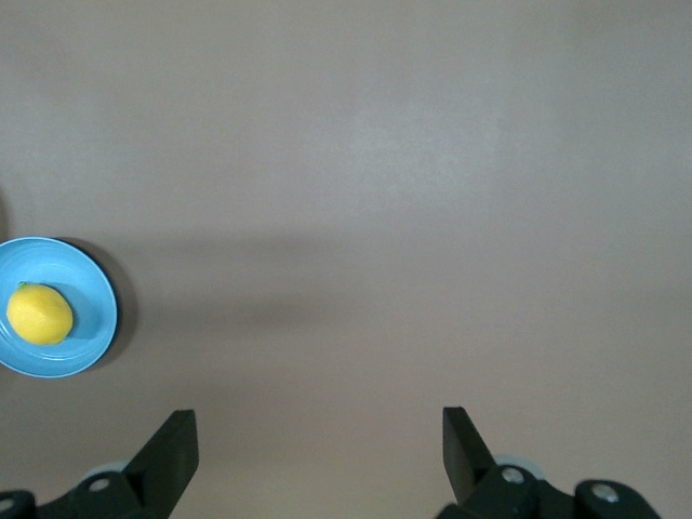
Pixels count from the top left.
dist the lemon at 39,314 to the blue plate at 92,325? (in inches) 2.8 inches
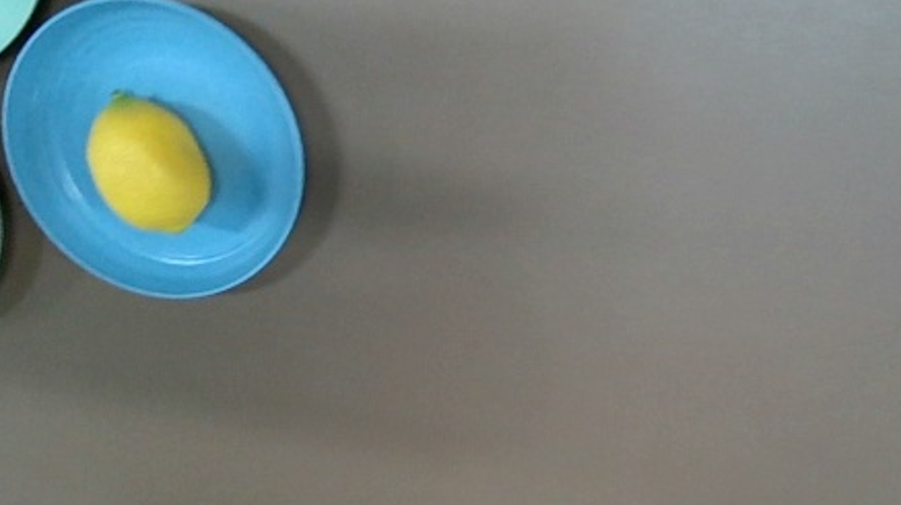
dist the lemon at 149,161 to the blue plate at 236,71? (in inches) 3.1 inches
